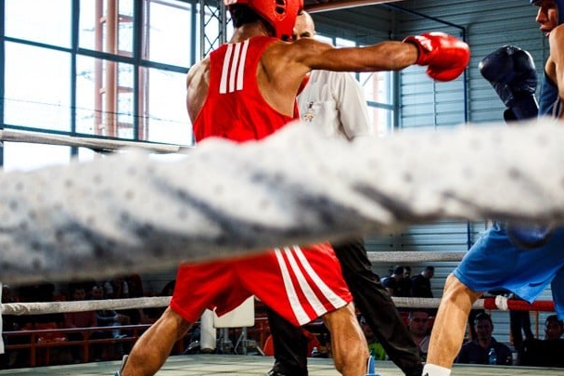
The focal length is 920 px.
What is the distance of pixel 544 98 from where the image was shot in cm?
254

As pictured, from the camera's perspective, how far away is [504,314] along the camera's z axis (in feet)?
45.3

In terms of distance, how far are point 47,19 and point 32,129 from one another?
1.38m

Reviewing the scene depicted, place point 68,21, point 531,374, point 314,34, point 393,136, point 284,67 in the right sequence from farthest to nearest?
1. point 68,21
2. point 531,374
3. point 314,34
4. point 284,67
5. point 393,136

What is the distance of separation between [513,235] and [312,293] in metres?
0.50

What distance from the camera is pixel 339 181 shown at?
602 mm

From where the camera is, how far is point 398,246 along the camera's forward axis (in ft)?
52.3

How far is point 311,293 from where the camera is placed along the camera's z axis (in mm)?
2244

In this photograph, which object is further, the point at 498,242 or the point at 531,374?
the point at 531,374

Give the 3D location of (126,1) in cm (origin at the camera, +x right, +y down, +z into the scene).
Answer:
(-203, -244, 1221)

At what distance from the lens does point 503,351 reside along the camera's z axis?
6.29 meters

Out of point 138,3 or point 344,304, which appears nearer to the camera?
point 344,304

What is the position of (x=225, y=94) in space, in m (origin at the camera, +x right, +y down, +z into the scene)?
(-0.14, -0.24, 2.35)

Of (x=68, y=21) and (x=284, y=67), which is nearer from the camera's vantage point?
(x=284, y=67)

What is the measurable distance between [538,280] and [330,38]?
500 inches

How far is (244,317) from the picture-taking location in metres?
4.63

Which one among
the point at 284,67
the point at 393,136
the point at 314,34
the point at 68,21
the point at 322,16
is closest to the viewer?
the point at 393,136

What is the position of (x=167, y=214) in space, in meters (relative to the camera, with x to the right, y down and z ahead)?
(-0.08, 0.02, 0.64)

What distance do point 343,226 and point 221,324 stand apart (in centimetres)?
401

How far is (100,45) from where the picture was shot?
1166 centimetres

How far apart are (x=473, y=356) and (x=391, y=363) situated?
54.1 inches

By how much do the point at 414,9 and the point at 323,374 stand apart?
12586 mm

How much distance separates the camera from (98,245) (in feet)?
2.19
